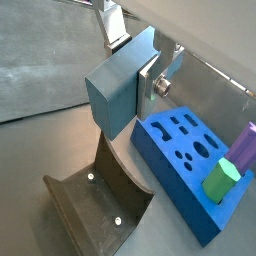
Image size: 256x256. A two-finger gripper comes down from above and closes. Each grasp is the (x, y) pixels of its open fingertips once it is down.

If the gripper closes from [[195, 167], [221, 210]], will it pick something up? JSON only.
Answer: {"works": false, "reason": "misses"}

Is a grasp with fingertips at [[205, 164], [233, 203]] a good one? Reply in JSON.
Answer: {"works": true}

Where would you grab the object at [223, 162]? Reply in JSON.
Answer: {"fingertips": [[205, 167], [233, 199]]}

